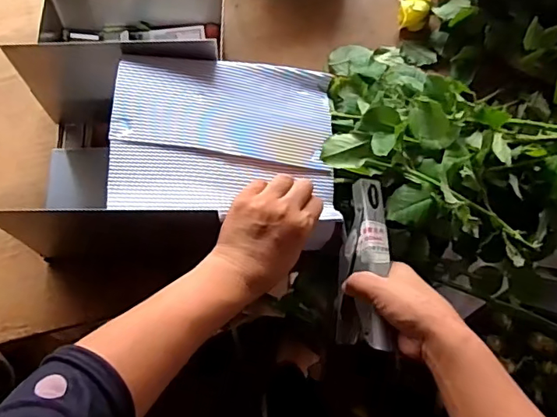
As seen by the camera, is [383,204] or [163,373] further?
[383,204]

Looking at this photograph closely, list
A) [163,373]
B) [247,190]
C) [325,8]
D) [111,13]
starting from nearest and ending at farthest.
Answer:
[163,373] → [247,190] → [111,13] → [325,8]

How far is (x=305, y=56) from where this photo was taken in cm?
67.3

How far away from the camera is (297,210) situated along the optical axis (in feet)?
1.362

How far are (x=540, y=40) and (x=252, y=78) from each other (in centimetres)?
36.8

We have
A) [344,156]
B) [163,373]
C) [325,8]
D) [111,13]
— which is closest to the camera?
[163,373]

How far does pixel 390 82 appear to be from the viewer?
1.941ft

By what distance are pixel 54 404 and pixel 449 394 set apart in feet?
0.900

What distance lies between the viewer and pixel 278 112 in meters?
0.494

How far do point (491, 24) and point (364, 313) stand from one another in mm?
412

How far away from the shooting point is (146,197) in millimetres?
436

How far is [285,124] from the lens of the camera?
1.616 ft

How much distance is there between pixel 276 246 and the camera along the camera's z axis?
404mm

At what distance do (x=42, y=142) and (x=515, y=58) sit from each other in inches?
23.39

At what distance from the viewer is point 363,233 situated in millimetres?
464

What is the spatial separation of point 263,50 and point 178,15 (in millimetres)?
119

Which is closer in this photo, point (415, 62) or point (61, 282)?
point (61, 282)

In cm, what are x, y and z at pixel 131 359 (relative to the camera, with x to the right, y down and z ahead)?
(-9.6, 9.9, 32.7)

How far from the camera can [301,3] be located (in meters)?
0.698

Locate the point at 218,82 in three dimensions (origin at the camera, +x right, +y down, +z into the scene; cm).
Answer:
(-5.7, -12.0, 48.3)

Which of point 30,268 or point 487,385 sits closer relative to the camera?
point 487,385

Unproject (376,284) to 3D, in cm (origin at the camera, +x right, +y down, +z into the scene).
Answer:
(8.0, 6.2, 42.2)

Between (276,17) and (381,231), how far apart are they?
14.62 inches
